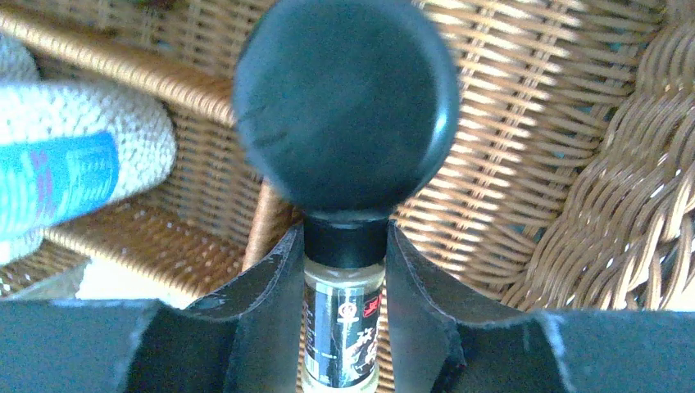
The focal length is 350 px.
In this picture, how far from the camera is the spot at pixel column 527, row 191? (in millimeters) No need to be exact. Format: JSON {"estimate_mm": 155}
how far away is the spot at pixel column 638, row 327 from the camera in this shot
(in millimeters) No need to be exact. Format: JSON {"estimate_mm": 31}
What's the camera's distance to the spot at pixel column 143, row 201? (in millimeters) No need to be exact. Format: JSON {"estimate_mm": 205}
